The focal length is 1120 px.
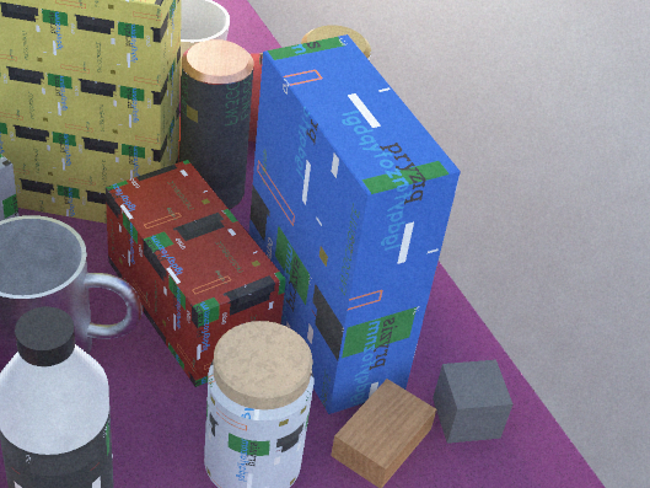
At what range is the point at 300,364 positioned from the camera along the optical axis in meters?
0.651

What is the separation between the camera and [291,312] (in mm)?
780

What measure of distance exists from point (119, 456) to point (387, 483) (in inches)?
6.88

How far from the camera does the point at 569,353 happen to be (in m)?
1.294

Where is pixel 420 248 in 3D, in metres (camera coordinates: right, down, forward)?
(0.058, 0.003, 0.680)

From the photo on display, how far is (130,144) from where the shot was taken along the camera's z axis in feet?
2.667

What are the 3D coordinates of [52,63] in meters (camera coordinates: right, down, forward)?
(-0.189, -0.125, 0.772)

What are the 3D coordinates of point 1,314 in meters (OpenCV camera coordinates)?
(-0.206, 0.045, 0.706)

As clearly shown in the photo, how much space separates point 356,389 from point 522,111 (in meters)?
0.597

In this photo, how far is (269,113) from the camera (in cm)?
72.7

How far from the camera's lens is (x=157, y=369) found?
2.547 feet

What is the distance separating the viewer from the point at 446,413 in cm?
75.5

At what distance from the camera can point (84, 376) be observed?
0.594 metres

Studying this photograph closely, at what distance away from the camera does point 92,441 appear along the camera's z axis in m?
0.611
